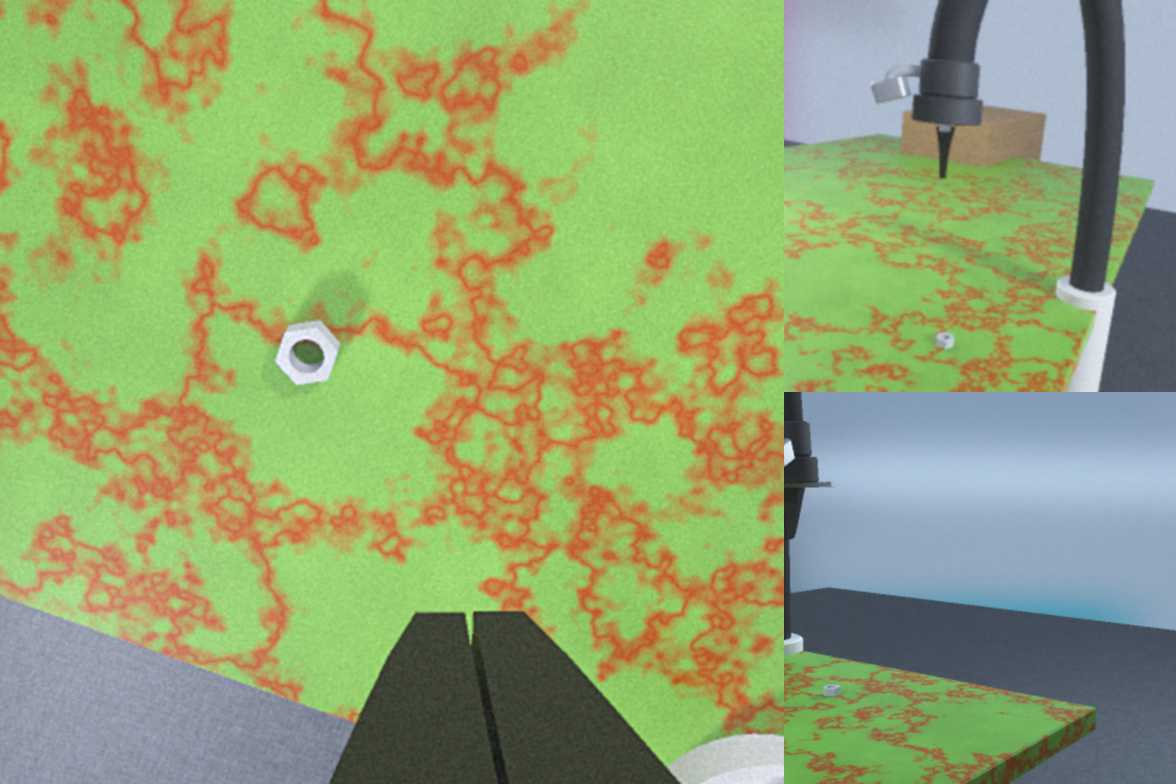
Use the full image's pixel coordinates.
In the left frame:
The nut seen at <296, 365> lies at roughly 29 cm from the camera.
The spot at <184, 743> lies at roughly 133 cm from the camera.
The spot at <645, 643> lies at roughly 33 cm from the camera.
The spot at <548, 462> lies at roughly 31 cm from the camera.
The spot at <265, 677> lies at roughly 35 cm from the camera.
